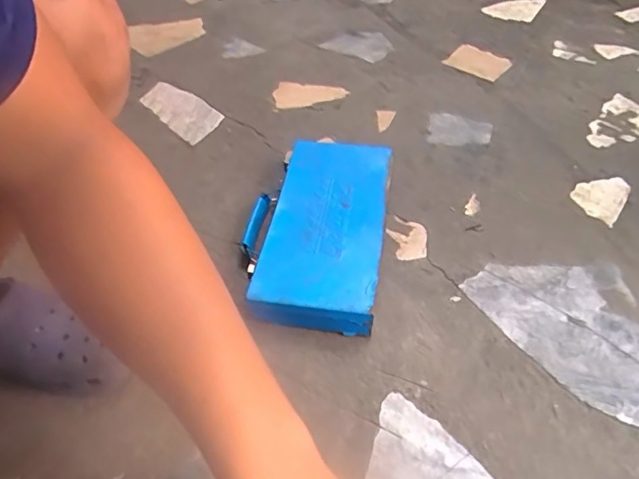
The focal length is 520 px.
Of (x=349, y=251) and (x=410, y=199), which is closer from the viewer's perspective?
(x=349, y=251)

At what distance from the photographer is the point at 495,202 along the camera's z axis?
788mm

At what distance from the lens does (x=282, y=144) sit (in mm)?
875

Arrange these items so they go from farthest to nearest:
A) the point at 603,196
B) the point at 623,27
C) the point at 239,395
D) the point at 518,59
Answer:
the point at 623,27
the point at 518,59
the point at 603,196
the point at 239,395

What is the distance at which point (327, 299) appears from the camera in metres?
0.596

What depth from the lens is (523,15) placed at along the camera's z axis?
125.1 cm

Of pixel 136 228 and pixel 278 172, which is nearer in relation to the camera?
pixel 136 228

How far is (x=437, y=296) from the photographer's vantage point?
2.160 ft

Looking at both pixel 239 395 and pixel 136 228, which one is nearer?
pixel 239 395

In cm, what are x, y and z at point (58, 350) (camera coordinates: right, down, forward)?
(-28.4, 12.1, 56.8)

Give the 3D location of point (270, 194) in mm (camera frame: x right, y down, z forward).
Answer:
(-73, -68, 789)

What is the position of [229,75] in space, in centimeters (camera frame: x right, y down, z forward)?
(-18.4, -33.2, 106.1)

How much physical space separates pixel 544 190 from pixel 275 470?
0.677m

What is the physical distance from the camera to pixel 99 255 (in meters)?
0.320

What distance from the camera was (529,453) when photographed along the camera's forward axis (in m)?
0.525

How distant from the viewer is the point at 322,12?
125.0 centimetres

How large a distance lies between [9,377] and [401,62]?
2.938 ft

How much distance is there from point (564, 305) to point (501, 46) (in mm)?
689

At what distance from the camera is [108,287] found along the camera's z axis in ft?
1.042

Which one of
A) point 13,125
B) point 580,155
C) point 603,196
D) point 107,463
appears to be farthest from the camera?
point 580,155

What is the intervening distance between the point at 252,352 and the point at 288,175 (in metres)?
0.488

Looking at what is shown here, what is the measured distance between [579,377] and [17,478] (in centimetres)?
59.8

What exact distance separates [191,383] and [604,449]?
0.444 m
